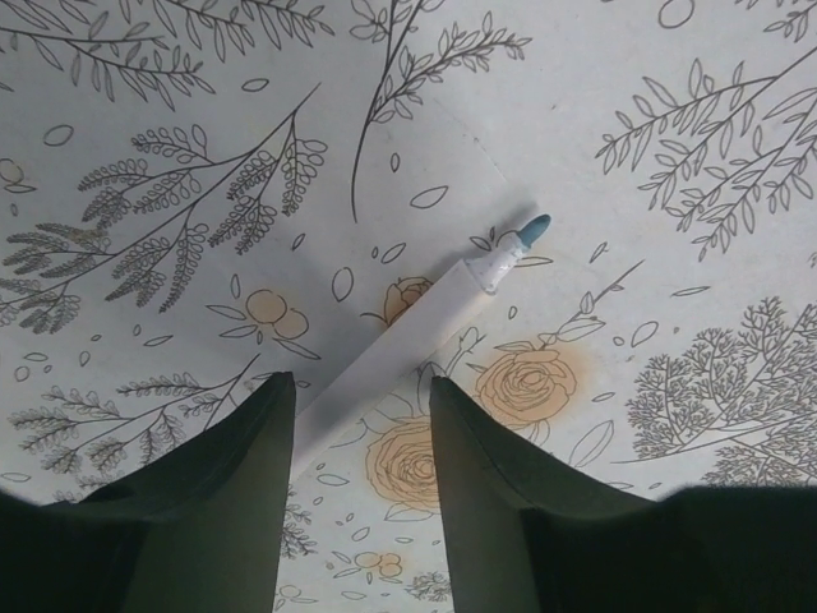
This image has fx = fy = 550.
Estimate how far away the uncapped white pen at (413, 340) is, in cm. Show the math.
Real span: about 1.3 cm
Edge pixels: (395, 321), (429, 357)
Span in pixels = sqrt((429 - 395)^2 + (357 - 321)^2) = 50 px
Depth = focal length * real span / span in pixels = 550 * 1.3 / 50 = 14.3 cm
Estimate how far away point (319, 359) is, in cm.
15.0
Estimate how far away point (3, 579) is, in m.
0.034
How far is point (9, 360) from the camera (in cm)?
15.6
